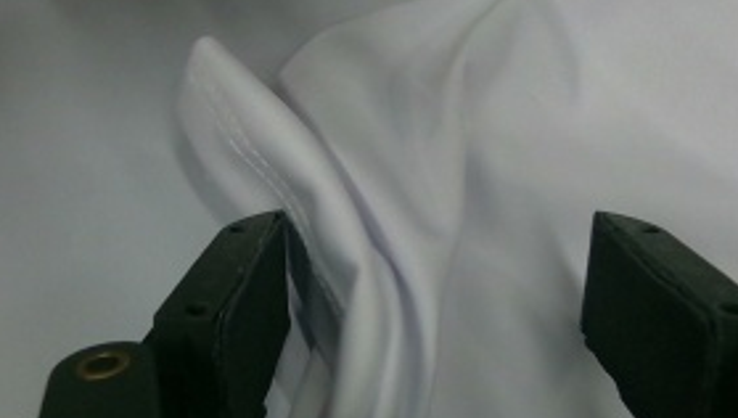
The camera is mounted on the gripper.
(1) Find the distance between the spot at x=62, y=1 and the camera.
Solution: Somewhere near 15.1 cm.
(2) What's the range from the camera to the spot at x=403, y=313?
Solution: Roughly 9.2 cm from the viewpoint.
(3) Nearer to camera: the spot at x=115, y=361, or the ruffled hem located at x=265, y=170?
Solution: Pretty sure it's the spot at x=115, y=361.
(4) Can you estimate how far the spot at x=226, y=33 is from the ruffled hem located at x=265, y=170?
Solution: Estimated: 5.8 cm.
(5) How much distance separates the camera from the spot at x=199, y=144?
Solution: Roughly 11.2 cm.
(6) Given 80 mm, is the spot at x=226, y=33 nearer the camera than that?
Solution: No.
